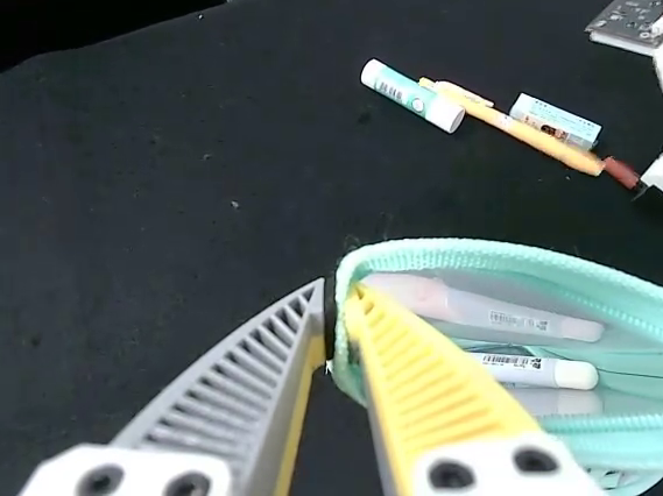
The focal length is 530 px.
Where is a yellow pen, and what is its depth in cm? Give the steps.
Pixel: (478, 106)
Edges: (420, 78), (602, 171)
Apparent span = sqrt((602 - 420)**2 + (171 - 78)**2) = 204 px
Actual span ~ 12.1 cm
Depth = focal length * actual span / apparent span = 530 * 12.1 / 204 = 31.4 cm
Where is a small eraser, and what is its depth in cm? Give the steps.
Pixel: (561, 124)
Edges: (513, 104), (597, 140)
Apparent span = sqrt((597 - 513)**2 + (140 - 104)**2) = 91 px
Actual span ~ 5.2 cm
Depth = focal length * actual span / apparent span = 530 * 5.2 / 91 = 30.3 cm
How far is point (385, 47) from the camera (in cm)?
34.6
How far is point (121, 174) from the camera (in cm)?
32.3
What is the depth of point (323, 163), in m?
0.32
